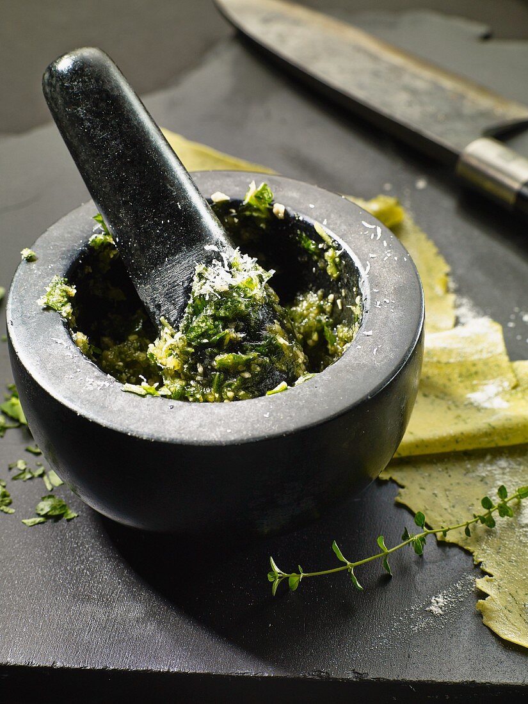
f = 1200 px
distance from camera to the wild garlic pesto in mortar near (x=222, y=312) = 387 mm.
the pestle handle near (x=133, y=178) depth value = 395 mm.
the black stone mortar near (x=234, y=436) distance to camera = 350 mm.
farthest of the spot at (x=92, y=287) and the spot at (x=109, y=477) = The spot at (x=92, y=287).
the green leaf fragment near (x=50, y=511) camera distance = 421 mm.
camera-to-spot at (x=418, y=502) distance = 424 mm.
